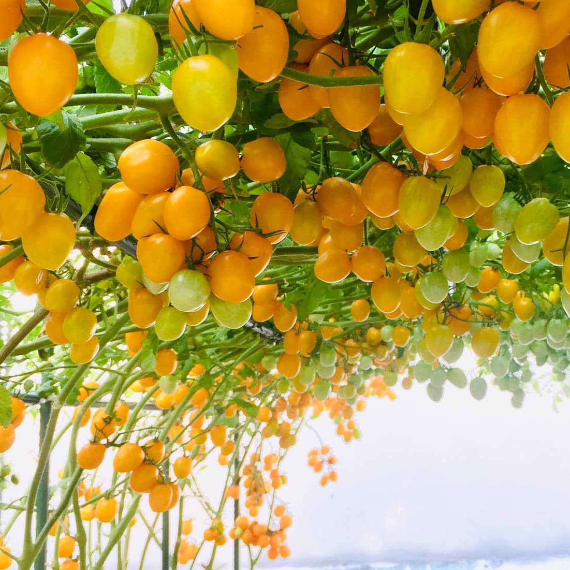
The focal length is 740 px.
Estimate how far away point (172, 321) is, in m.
0.469
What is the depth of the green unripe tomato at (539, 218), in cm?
56.2
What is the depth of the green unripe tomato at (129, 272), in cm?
54.0
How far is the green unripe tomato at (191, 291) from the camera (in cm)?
40.2
